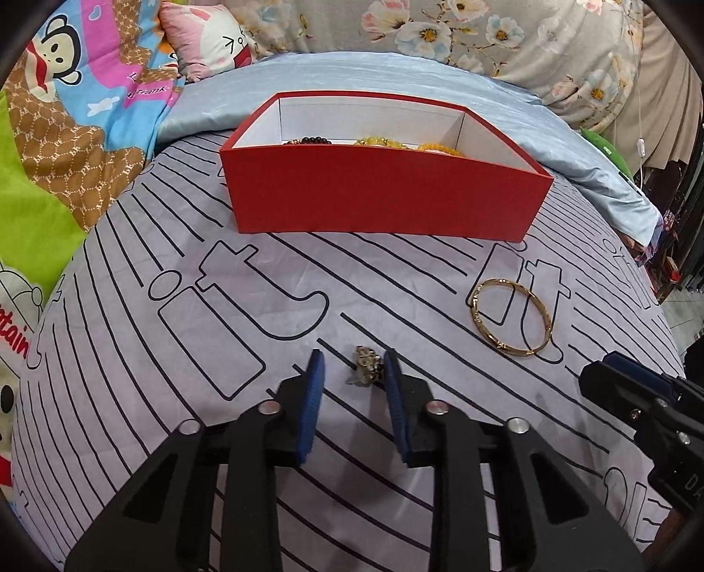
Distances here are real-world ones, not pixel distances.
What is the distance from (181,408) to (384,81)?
0.622m

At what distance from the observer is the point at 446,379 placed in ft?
0.415

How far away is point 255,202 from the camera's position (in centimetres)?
16.1

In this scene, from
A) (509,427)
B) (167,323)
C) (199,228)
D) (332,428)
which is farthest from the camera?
(199,228)

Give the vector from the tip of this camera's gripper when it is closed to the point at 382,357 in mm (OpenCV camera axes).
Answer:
(15, 1, 1)

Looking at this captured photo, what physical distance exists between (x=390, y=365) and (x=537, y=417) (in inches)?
3.78

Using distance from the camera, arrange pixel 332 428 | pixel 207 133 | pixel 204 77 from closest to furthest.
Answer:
pixel 332 428 → pixel 207 133 → pixel 204 77

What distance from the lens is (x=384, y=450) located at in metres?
0.104

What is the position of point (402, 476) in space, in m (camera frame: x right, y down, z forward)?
(0.022, 0.084, 0.096)

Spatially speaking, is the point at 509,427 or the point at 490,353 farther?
the point at 490,353

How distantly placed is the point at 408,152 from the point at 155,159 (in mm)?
356

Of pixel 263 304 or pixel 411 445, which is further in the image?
pixel 263 304

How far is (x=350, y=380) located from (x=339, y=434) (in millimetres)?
27

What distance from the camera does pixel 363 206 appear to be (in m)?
0.169

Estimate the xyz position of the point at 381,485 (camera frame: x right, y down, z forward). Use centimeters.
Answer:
(1.3, 8.7, 9.4)

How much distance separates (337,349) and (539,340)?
12.8 centimetres

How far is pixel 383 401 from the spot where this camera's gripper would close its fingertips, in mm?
27

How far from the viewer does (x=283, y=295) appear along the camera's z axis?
15.1 centimetres

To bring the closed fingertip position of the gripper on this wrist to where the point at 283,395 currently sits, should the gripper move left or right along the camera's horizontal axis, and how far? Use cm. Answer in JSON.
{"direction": "left", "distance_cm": 2.3}

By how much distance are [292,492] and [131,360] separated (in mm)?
115

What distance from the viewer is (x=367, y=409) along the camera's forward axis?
11.6 centimetres

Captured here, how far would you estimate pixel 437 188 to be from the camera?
15.7 centimetres

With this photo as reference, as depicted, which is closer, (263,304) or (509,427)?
(509,427)

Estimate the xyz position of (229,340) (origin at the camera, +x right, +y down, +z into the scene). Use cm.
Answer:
(-6.5, 2.9, 13.1)

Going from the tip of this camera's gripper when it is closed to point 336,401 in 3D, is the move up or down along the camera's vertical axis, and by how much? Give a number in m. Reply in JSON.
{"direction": "down", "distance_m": 0.019}

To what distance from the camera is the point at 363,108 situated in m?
0.264

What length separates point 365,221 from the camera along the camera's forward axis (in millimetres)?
179
